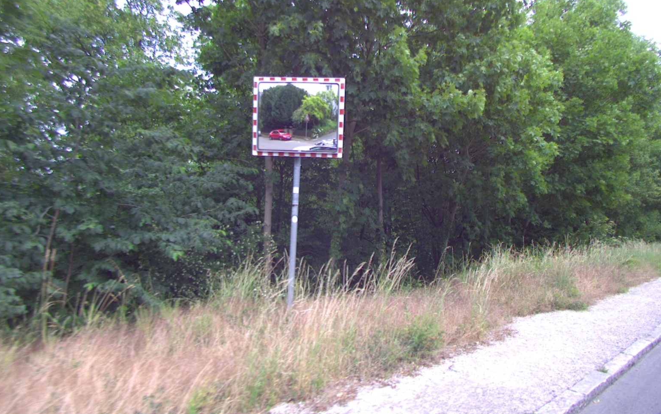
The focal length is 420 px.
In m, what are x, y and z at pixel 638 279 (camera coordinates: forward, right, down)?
(11.24, 7.95, 1.81)

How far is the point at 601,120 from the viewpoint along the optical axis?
14.2 meters

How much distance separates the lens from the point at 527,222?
1624 centimetres

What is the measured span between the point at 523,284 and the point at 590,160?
11.5 metres

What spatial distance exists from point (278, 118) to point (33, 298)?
11.9 ft

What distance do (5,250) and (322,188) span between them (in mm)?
7545

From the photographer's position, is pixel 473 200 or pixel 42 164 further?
pixel 473 200

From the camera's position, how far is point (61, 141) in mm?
6056

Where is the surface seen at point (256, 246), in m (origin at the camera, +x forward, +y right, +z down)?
(8.84, -1.55, 0.81)

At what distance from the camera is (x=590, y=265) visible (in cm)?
1030

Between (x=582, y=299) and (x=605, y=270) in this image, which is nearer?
(x=582, y=299)

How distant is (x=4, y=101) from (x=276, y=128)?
3.67 meters

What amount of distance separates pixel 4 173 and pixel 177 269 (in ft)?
10.3

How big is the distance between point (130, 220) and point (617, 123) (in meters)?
15.6

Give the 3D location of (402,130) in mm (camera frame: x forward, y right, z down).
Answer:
(7678, 1277, -1309)

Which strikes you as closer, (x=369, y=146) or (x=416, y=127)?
(x=416, y=127)

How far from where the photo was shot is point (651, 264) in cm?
1336

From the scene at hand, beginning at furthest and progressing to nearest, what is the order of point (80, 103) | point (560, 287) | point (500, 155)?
point (500, 155) → point (560, 287) → point (80, 103)

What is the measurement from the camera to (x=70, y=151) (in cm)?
557

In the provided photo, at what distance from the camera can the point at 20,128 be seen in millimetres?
5162

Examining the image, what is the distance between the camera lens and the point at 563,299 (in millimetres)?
7613

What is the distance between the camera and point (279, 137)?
521 centimetres

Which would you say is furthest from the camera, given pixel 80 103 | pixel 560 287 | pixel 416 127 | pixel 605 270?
pixel 605 270
